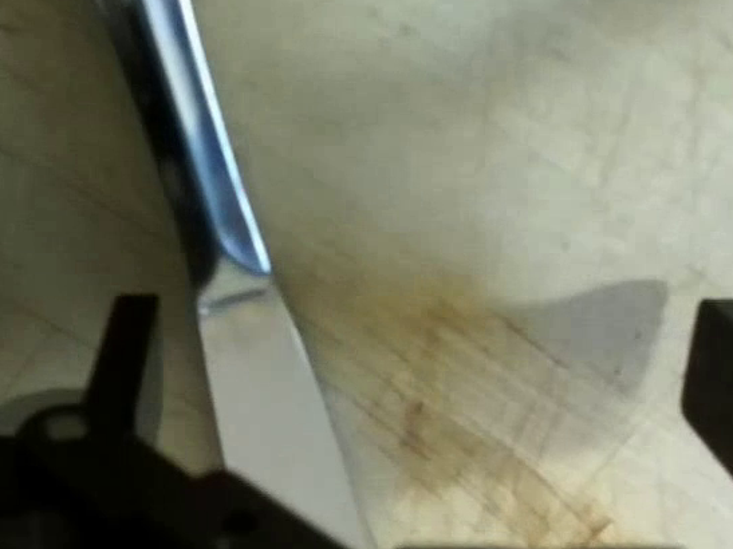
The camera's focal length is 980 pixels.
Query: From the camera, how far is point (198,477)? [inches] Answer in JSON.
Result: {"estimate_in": 3.9}
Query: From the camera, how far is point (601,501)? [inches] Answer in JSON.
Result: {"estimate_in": 7.6}
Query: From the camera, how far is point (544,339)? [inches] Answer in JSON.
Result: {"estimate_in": 6.9}
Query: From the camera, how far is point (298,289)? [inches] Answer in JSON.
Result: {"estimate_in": 6.4}
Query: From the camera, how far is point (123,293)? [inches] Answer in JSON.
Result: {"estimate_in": 6.2}
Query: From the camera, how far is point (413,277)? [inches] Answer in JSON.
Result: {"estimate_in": 6.5}
